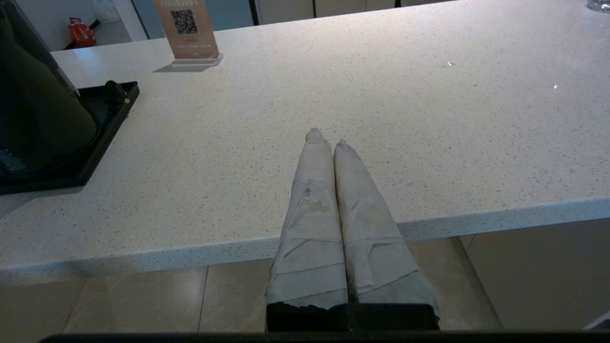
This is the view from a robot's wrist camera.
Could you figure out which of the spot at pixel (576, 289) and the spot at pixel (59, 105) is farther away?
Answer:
spot at pixel (576, 289)
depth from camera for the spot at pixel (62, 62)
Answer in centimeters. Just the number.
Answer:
68.5
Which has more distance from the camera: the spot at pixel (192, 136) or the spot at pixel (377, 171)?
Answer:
spot at pixel (192, 136)
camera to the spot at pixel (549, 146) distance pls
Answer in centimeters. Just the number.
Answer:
36.7
